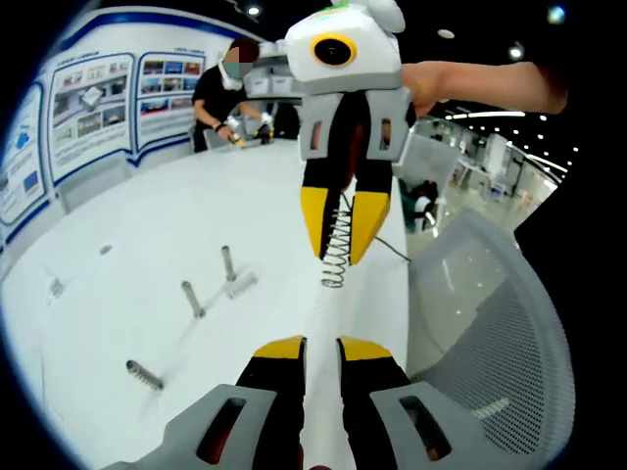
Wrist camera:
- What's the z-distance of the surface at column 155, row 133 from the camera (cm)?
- Approx. 146.6 centimetres.
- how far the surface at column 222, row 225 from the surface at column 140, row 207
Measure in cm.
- Approx. 32.9 centimetres.
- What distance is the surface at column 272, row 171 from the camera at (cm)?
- Approx. 75.8 centimetres.
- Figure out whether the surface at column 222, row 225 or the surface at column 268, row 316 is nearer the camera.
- The surface at column 268, row 316.
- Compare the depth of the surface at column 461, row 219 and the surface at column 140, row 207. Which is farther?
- The surface at column 140, row 207.
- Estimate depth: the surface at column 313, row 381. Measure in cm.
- Approx. 18.0 centimetres.
